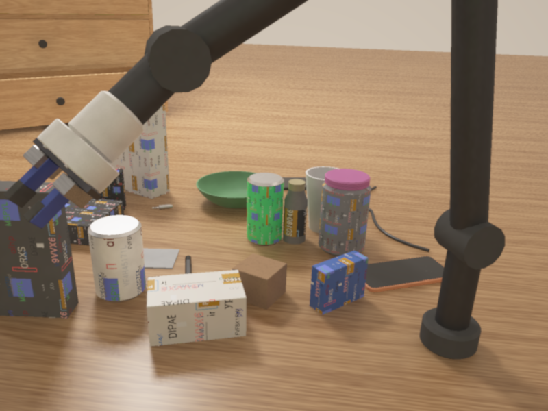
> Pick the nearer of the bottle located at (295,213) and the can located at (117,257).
can
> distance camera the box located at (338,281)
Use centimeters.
71.3
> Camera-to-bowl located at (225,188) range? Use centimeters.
115.4
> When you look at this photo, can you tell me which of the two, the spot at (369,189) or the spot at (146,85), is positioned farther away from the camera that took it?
spot at (369,189)
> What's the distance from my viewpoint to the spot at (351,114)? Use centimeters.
202.7
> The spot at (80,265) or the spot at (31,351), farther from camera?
spot at (80,265)
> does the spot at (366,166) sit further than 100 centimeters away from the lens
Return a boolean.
true
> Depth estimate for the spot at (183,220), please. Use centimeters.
100.9
